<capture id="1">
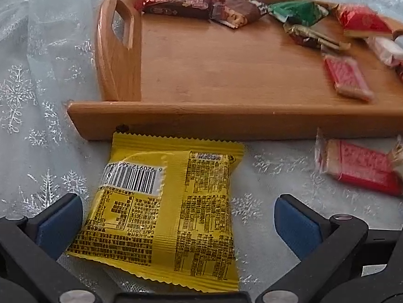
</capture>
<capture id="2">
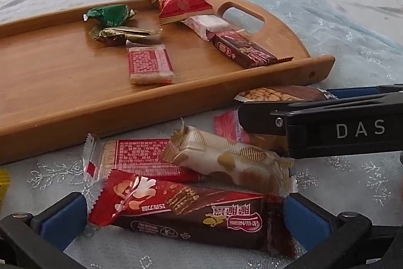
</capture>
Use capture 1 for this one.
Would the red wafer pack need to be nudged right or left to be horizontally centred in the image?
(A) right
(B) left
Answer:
(B)
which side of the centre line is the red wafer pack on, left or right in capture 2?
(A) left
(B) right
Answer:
(A)
